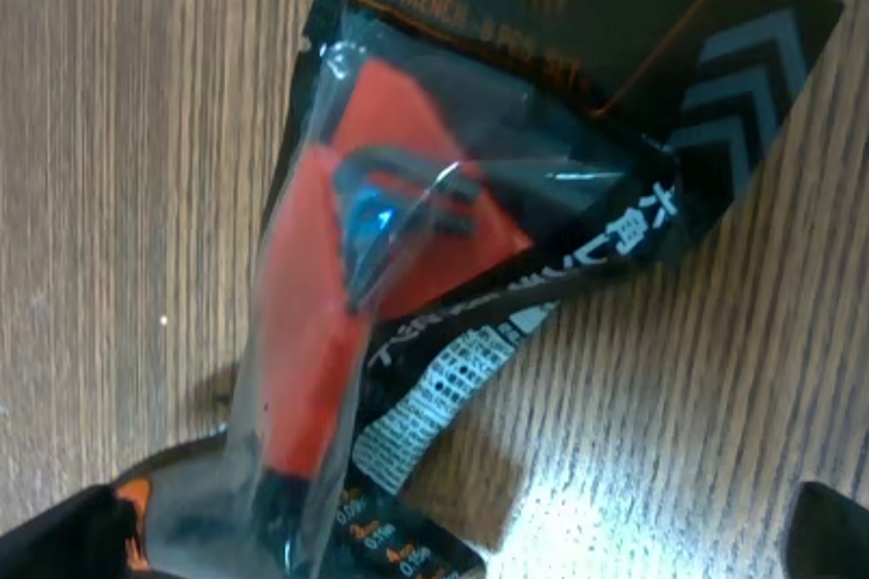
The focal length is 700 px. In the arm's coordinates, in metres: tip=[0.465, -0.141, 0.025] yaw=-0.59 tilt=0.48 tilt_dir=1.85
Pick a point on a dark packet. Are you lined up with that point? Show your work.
Dark packet: pixel (556, 59)
Spot straight below the gripper: (520, 439)
Gap right in the image ≈ 0.007 m
Gap up in the image ≈ 0.064 m
Image right, in the arm's axes = (cos(yaw), sin(yaw)) = (cos(-0.59), sin(-0.59)) = (0.831, -0.556)
Image up, in the arm's axes = (-sin(yaw), cos(yaw)) = (0.556, 0.831)
Move = gap right × image right + gap up × image up = 0.007 × (0.831, -0.556) + 0.064 × (0.556, 0.831) = (0.041, 0.049) m
Target = tip + move = (0.465, -0.141) + (0.041, 0.049) = (0.506, -0.092) m
Length of the move = √(0.041² + 0.049²) = 0.064 m
Lined up (within 0.02 m)? 0.064 ≥ 0.02, so no
